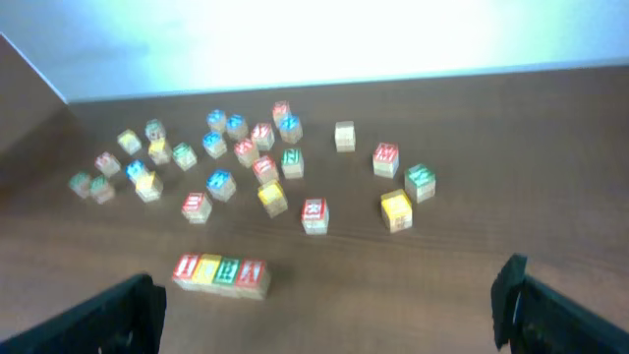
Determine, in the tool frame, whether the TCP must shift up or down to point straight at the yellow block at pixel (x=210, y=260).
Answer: down
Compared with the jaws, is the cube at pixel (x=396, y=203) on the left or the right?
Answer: right
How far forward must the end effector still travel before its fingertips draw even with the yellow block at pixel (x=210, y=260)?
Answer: approx. 25.2 cm
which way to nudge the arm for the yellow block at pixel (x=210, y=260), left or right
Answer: left
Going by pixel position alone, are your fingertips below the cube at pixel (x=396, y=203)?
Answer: yes
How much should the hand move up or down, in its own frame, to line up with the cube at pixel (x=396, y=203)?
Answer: 12.7 cm down
